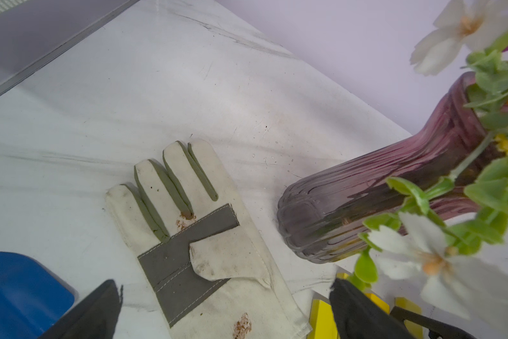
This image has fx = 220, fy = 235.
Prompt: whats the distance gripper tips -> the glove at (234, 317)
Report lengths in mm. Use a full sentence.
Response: The glove at (234, 317) lies roughly 174 mm from the fingertips.

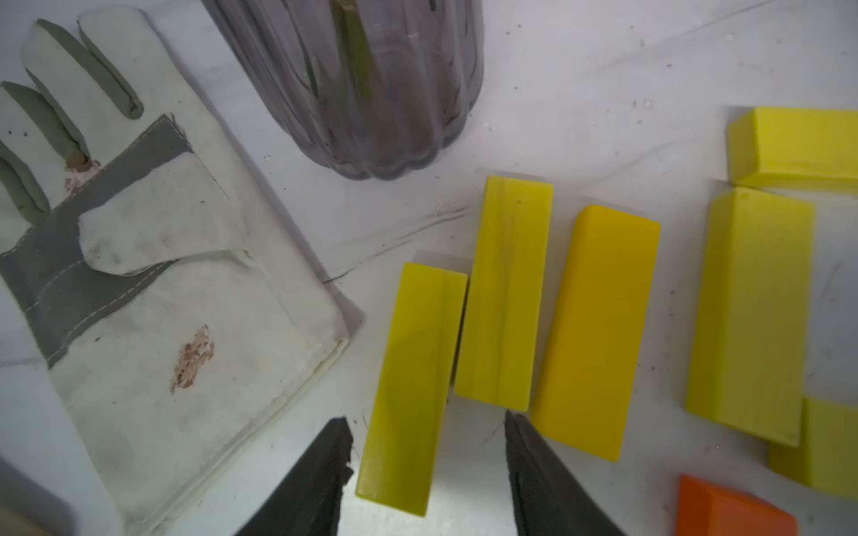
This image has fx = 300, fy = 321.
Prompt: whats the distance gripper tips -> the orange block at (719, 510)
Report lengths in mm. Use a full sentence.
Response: The orange block at (719, 510) lies roughly 108 mm from the fingertips.

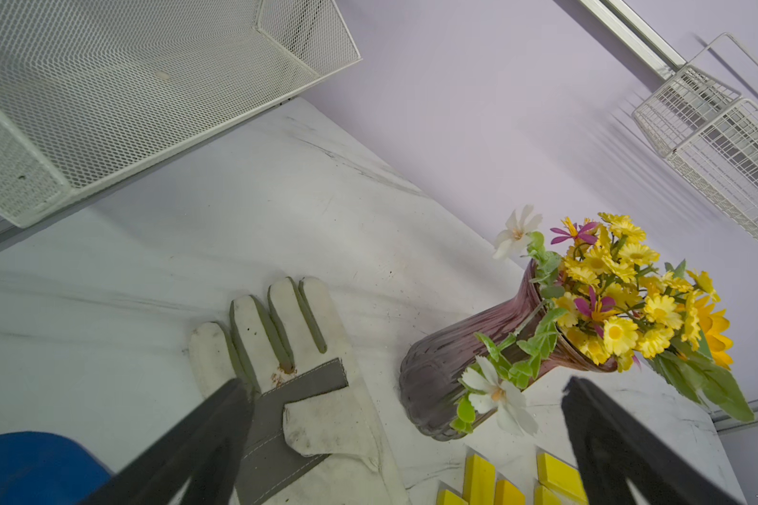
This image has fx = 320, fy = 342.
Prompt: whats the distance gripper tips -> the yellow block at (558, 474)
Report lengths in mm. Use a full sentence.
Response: The yellow block at (558, 474) lies roughly 443 mm from the fingertips.

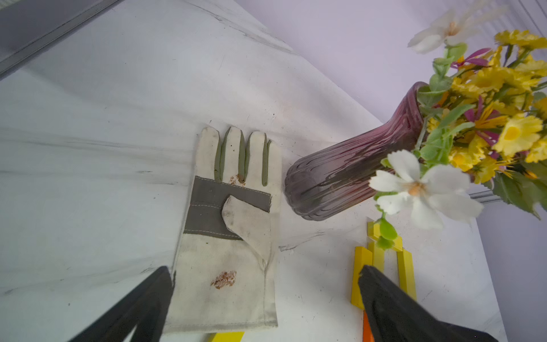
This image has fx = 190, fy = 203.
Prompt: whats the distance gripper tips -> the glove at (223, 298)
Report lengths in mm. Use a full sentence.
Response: The glove at (223, 298) lies roughly 183 mm from the fingertips.

